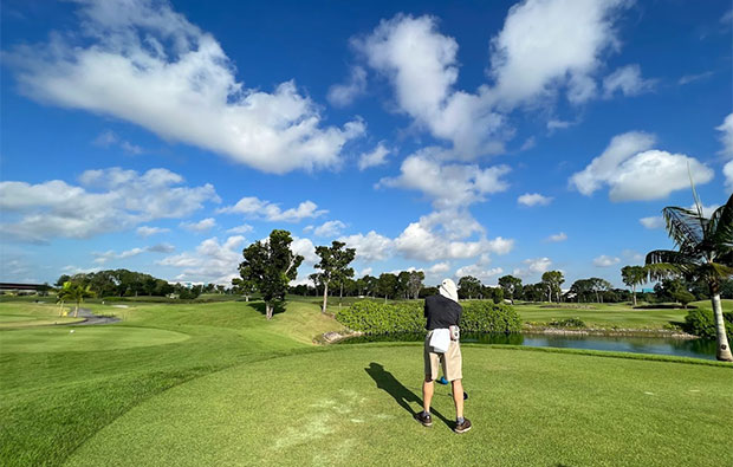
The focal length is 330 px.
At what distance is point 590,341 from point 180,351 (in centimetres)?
3789

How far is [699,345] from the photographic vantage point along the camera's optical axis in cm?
3066

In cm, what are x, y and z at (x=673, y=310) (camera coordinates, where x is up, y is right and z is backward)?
(-1264, 5047, -5403)

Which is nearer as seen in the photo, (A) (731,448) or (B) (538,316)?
(A) (731,448)

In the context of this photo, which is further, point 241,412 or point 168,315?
point 168,315

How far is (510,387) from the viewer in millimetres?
6277

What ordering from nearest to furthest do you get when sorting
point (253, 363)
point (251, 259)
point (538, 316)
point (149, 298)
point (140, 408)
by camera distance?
point (140, 408) → point (253, 363) → point (251, 259) → point (538, 316) → point (149, 298)

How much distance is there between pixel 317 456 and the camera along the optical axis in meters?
3.54

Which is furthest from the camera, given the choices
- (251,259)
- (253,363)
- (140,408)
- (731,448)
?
(251,259)

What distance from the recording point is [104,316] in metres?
35.4

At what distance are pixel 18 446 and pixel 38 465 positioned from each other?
65 centimetres

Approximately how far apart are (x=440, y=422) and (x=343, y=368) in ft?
12.2

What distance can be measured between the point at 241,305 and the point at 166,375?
39.0m

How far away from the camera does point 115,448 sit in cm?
374

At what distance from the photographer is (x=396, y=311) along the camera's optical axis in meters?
43.0

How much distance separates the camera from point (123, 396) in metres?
5.42

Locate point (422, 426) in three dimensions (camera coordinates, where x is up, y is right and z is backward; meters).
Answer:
(-2.60, 0.76, -4.43)

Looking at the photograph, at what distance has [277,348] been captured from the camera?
17375 mm

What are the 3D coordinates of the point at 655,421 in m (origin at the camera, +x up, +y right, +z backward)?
(-2.56, 3.93, -4.46)

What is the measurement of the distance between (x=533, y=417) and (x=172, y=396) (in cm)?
573

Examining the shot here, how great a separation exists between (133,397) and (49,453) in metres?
1.84

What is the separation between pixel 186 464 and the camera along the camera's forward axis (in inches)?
133
